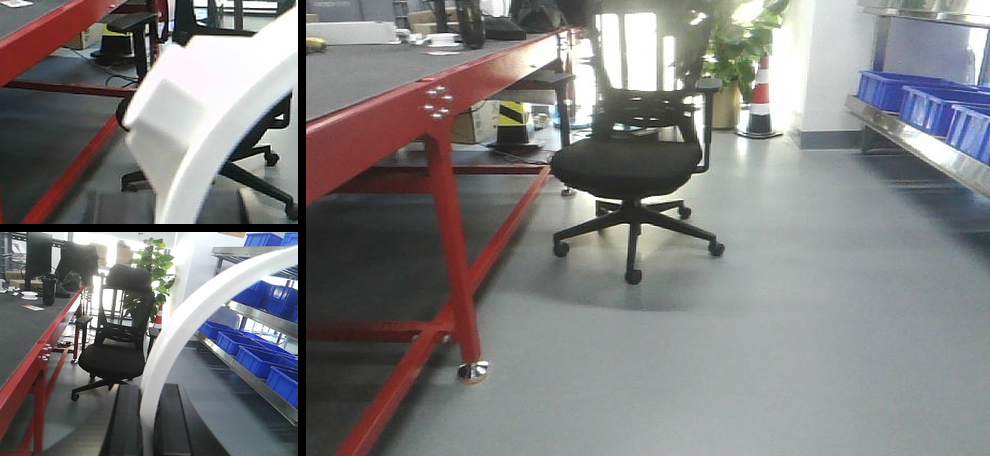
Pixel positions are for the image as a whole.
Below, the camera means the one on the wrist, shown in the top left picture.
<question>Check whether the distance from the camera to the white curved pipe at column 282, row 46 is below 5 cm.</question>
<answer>No.</answer>
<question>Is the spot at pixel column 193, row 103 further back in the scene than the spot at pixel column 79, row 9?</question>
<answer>No.</answer>
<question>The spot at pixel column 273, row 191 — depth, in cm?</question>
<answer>About 188.0 cm.</answer>
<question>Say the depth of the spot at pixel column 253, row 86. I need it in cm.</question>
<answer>About 8.2 cm.</answer>
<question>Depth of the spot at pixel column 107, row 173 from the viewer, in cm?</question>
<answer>About 218.4 cm.</answer>
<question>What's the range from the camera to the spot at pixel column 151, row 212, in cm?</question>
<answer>About 9.7 cm.</answer>
